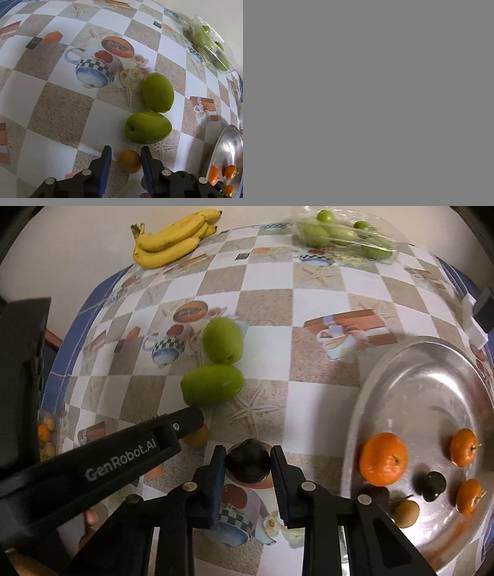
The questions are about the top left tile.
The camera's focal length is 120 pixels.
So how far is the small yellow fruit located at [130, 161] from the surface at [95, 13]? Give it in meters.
Approximately 0.250 meters.
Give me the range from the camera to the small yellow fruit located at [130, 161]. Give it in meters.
Approximately 0.112 meters.
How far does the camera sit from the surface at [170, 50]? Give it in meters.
Approximately 0.217 meters.
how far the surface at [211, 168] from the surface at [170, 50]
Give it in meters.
Approximately 0.227 meters.
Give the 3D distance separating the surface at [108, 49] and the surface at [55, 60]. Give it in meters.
Approximately 0.078 meters.
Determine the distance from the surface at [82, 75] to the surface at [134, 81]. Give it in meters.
Approximately 0.070 meters.
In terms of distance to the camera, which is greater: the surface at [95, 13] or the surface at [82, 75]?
The surface at [95, 13].
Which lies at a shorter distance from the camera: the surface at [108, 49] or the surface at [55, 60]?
The surface at [55, 60].
